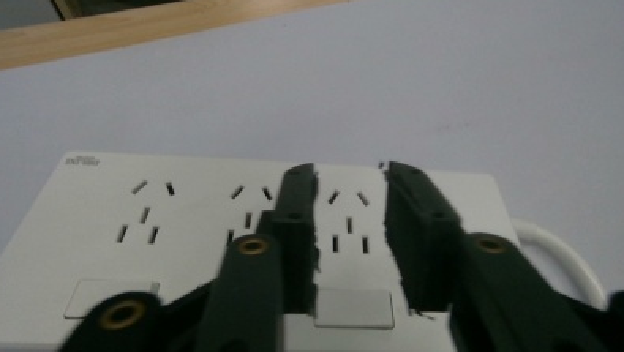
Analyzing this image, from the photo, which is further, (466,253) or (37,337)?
(37,337)

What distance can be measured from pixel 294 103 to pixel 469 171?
120mm

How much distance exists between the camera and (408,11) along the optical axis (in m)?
0.320

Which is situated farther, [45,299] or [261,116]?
[261,116]

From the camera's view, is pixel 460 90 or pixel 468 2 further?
pixel 468 2

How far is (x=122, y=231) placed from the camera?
142 mm

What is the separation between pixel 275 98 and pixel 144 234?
0.421 ft

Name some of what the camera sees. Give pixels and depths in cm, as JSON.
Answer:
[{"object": "power strip", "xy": [179, 226], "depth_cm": 14.5}]

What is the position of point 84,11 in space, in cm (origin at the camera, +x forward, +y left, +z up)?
(141.5, 94.3, 68.2)

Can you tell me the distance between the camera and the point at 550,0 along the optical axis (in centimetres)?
35.5

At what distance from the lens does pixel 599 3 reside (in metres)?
0.358

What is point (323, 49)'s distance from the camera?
0.896 feet

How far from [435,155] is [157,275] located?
0.166 metres

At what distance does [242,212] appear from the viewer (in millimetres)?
150

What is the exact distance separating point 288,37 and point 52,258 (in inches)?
8.75

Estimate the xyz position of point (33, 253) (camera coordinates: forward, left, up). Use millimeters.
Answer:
(134, 108, -30)

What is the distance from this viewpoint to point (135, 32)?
0.306 meters

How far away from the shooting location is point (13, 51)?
0.915 feet
